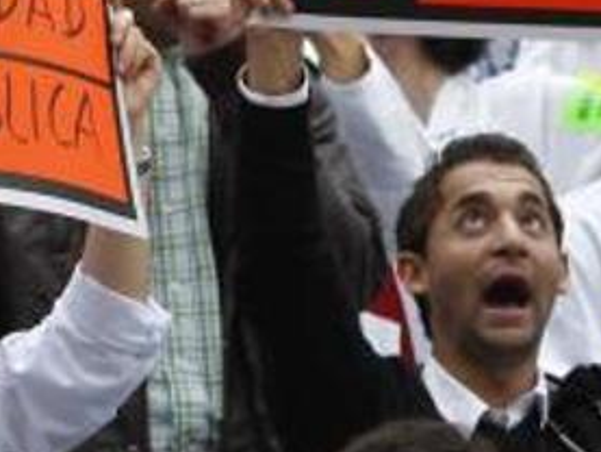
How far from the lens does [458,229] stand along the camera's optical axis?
1889cm

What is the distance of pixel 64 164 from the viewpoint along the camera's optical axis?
16722 millimetres

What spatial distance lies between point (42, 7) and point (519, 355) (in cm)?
196

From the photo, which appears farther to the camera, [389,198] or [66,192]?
[389,198]

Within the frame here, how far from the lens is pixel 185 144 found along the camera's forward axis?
19.5 meters

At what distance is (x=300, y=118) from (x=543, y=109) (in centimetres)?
483

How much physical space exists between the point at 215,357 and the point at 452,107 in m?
3.58

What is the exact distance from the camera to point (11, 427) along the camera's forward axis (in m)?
17.9

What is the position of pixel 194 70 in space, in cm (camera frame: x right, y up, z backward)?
(-19, 27, -1974)

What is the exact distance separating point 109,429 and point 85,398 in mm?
1268

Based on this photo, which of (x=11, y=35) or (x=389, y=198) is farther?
(x=389, y=198)

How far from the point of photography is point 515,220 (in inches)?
741

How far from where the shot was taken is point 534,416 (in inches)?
734

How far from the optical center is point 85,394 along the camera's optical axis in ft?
57.8

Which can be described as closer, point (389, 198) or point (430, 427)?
point (430, 427)

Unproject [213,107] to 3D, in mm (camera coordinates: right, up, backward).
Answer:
(-151, 206, -19642)

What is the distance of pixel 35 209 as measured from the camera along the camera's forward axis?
683 inches

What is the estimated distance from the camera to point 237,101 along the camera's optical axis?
63.3ft

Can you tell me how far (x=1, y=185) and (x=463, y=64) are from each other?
7.06 m

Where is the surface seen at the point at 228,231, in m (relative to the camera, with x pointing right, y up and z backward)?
(-0.12, -0.01, -19.44)

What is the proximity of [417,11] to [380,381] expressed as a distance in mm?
1061
